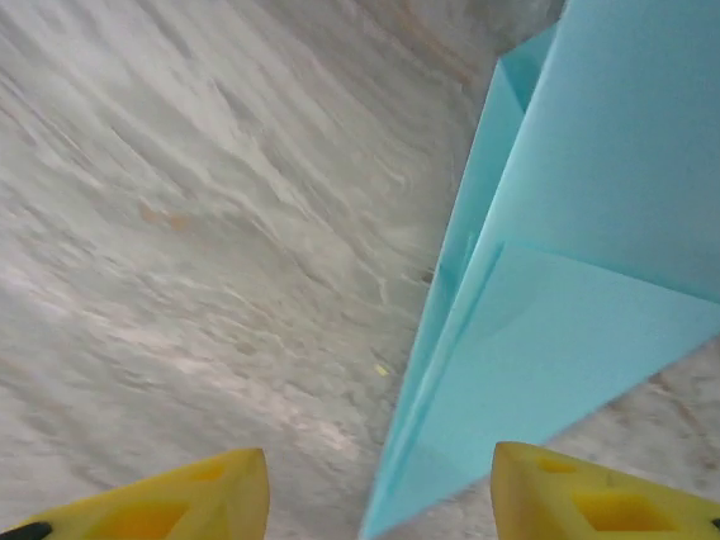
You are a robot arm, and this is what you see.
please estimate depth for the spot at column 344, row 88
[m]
It's about 0.123 m away.
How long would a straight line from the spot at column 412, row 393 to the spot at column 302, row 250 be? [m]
That's roughly 0.051 m.
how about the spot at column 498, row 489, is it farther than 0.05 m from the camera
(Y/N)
Y
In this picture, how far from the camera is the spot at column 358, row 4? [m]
I'd say 0.120 m.
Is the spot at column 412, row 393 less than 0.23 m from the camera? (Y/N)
Y
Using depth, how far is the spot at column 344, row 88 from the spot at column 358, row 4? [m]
I'd say 0.019 m.
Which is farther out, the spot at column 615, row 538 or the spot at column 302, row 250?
The spot at column 302, row 250 sits farther back.
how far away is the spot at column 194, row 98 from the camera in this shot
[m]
Roughly 0.121 m.
